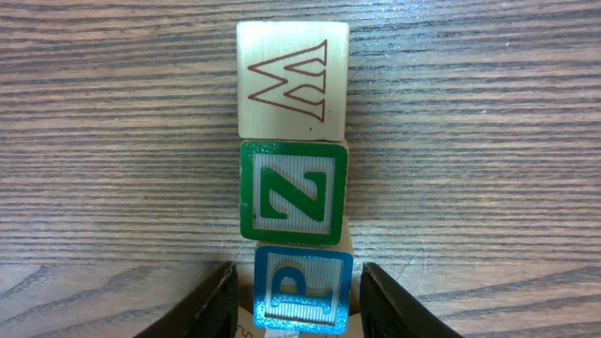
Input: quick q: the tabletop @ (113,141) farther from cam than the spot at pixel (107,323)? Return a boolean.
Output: false
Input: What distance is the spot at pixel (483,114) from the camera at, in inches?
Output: about 4.2 inches
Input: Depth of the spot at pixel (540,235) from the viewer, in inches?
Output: about 4.5 inches
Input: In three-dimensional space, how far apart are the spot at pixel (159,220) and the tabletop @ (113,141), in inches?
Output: about 1.4 inches
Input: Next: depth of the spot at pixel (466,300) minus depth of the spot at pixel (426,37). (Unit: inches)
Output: about 0.8 inches
